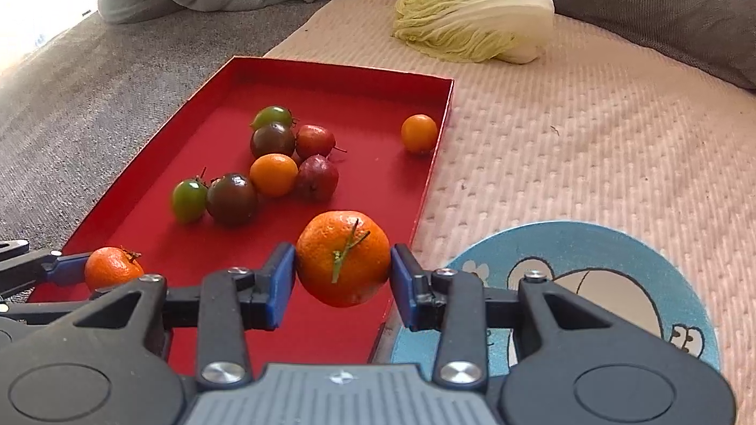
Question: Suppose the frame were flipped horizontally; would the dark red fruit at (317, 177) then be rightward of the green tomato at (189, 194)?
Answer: no

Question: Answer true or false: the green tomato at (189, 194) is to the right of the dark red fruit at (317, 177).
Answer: false

